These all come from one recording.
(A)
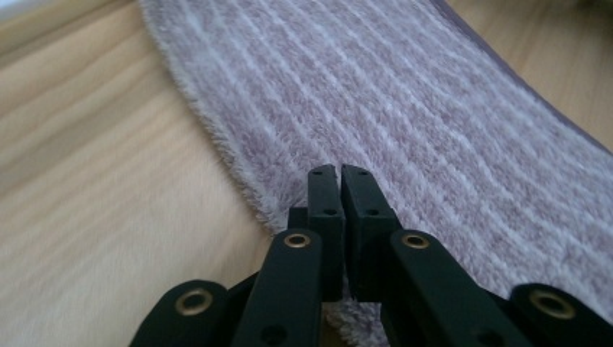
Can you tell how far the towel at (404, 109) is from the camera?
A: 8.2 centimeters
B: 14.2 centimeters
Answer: B
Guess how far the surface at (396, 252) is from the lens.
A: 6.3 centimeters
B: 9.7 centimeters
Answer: A
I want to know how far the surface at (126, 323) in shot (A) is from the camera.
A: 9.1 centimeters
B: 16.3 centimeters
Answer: A
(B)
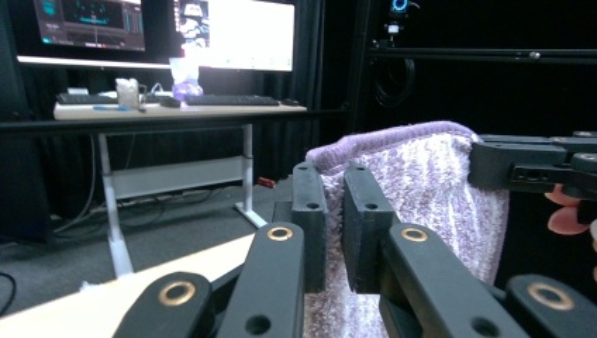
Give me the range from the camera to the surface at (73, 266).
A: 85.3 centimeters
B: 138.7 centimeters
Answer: B
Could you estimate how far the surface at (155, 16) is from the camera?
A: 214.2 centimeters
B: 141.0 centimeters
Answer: B
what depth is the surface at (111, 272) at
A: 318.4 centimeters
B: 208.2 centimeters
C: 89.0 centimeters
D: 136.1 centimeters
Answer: D
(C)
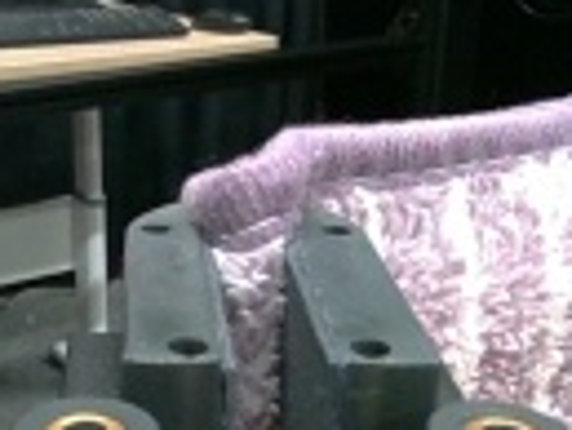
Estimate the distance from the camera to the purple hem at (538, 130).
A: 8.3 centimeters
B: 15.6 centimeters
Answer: B
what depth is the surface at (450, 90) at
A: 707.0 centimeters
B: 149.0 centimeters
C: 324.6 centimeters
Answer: B
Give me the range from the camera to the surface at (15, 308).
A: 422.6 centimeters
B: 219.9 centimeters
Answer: B
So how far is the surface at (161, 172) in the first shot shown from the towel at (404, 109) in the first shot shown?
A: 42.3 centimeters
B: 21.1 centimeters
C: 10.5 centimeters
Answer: C
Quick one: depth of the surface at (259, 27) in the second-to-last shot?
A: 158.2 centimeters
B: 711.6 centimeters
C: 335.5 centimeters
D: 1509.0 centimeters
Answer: A
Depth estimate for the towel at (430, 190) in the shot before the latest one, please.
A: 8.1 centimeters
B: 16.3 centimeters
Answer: B
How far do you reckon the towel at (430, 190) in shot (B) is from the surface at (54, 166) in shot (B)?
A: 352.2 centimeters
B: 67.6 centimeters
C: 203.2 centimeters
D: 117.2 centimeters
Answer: C
